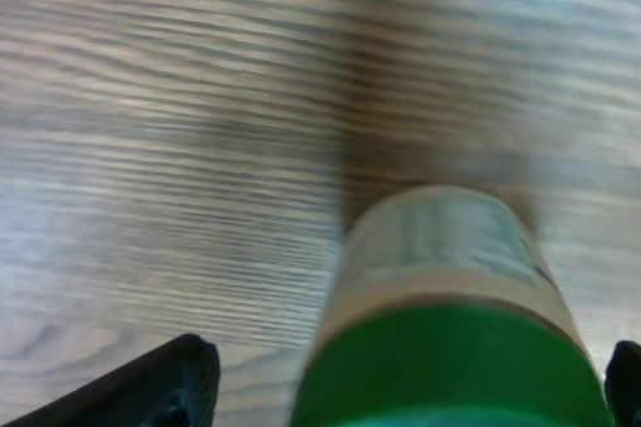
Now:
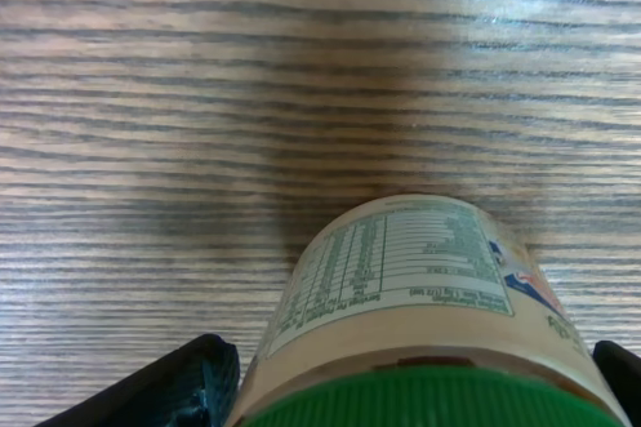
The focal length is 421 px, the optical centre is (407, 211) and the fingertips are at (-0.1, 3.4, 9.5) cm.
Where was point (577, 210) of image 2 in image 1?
[590, 179]
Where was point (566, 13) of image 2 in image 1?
[604, 0]
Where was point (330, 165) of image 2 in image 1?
[399, 111]
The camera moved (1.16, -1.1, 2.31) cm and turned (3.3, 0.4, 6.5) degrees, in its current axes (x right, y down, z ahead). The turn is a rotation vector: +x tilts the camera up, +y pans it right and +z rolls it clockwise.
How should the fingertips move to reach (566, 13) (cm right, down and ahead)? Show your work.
Same point in image 1: (604, 0)
Lens distortion: small
Corrected for the turn = (604, 0) rotated by (-3.3, -0.4, -6.5) degrees = (572, 10)
Disparity in x = 572 − 566 = 6 px, too small to triangulate
Depth by eye ≈ 9.1 cm
Right of the camera = (x − centre x) × depth ÷ focal length = (566 − 407) × 9.1 ÷ 421 = 3.4 cm
Down from the camera = (y − centre y) × depth ÷ focal length = (13 − 211) × 9.1 ÷ 421 = -4.3 cm
From the fingertips = (right, down, depth) − fingertips = (3.4, -4.3, 9.1) − (-0.1, 3.4, 9.5) = (3.5, -7.7, -0.4) cm
Between the fingers? no
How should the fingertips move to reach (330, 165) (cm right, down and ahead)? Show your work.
Same point in image 1: (399, 111)
Lens distortion: small
Corrected for the turn = (399, 111) rotated by (-3.3, -0.4, -6.5) degrees = (386, 138)
Disparity in x = 386 − 330 = 56 px
Pixels from centre = 386 − 407 = -21 px
Depth = (focal length × move right − pixels from centre × move ahead) ÷ disparity = (421 × 1.16 − (-21) × 2.31) ÷ 56 = (488.36 − (-48.51)) ÷ 56 = 536.87 ÷ 56 = 9.6 cm
Right of the camera = (x − centre x) × depth ÷ focal length = (330 − 407) × 9.6 ÷ 421 = -1.8 cm
Down from the camera = (y − centre y) × depth ÷ focal length = (165 − 211) × 9.6 ÷ 421 = -1.0 cm
From the fingertips = (right, down, depth) − fingertips = (-1.8, -1.0, 9.6) − (-0.1, 3.4, 9.5) = (-1.7, -4.4, 0.1) cm
Between the fingers? no
